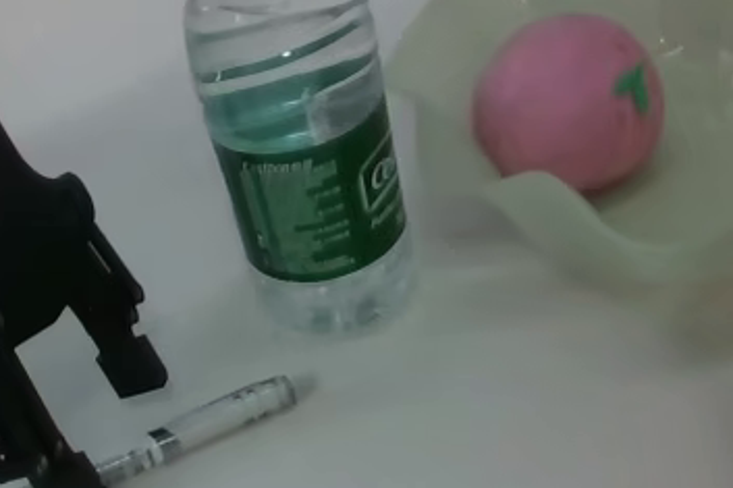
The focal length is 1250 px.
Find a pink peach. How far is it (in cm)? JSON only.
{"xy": [565, 90], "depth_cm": 43.9}
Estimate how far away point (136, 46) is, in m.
0.656
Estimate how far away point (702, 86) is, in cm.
50.3
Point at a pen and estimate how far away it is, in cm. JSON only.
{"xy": [200, 420], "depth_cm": 42.9}
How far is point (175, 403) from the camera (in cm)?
45.2
